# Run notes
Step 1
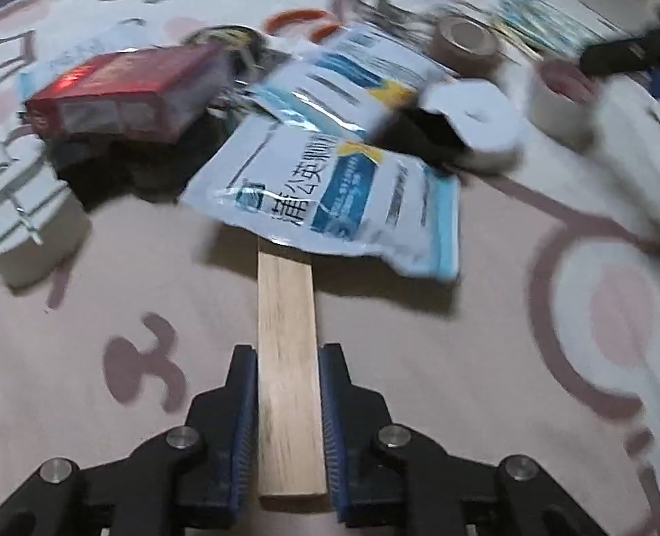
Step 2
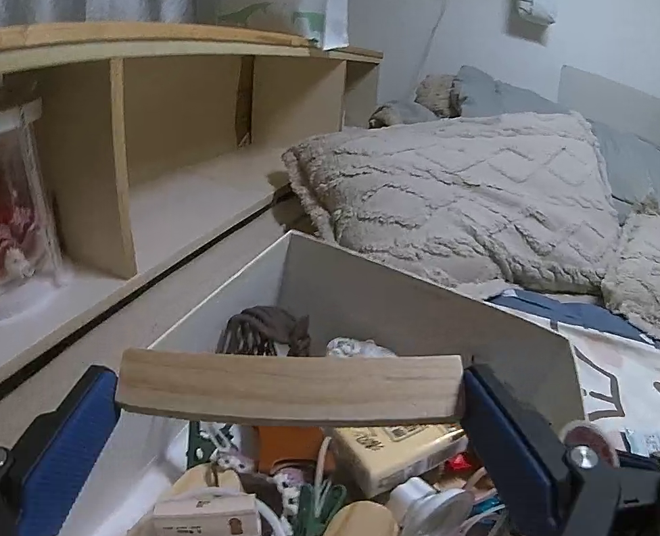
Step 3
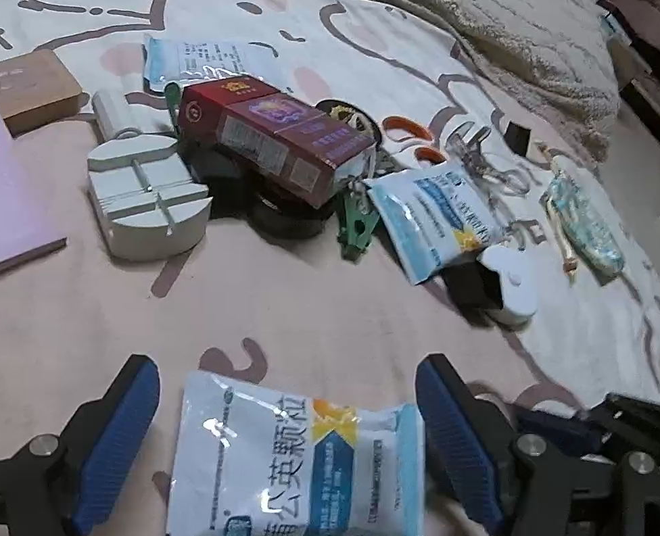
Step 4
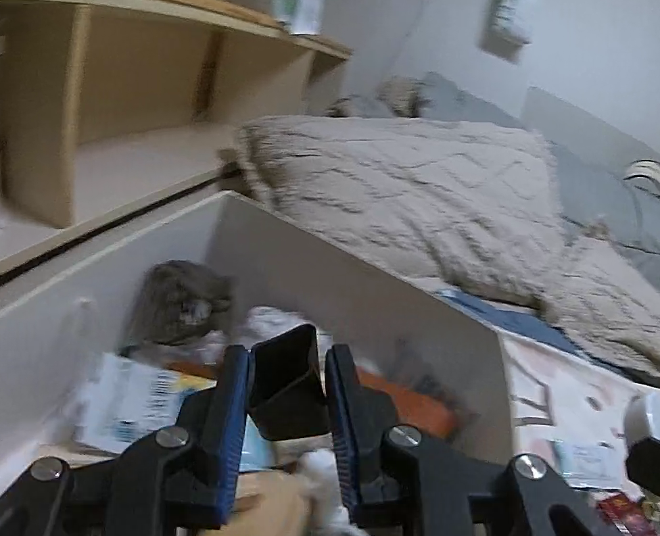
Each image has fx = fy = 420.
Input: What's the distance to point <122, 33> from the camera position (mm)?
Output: about 617 millimetres
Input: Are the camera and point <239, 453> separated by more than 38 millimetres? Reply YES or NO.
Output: YES
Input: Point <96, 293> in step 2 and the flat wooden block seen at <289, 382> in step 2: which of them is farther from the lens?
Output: point <96, 293> in step 2
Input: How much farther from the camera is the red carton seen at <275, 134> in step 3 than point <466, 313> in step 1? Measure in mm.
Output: 33 millimetres
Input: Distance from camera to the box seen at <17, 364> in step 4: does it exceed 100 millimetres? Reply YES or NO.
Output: YES
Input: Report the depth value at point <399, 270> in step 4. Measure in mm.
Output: about 557 millimetres
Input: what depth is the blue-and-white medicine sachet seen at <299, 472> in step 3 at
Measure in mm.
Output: about 131 millimetres
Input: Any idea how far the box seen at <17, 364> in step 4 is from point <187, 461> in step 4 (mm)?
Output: about 155 millimetres
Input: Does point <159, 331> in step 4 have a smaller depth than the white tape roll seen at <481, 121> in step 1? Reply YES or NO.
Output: NO
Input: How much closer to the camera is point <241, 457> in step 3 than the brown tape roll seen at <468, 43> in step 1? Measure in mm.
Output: 67 millimetres
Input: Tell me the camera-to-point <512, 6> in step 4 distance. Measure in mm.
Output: about 903 millimetres
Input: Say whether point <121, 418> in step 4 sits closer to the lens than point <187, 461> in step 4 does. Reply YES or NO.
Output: NO
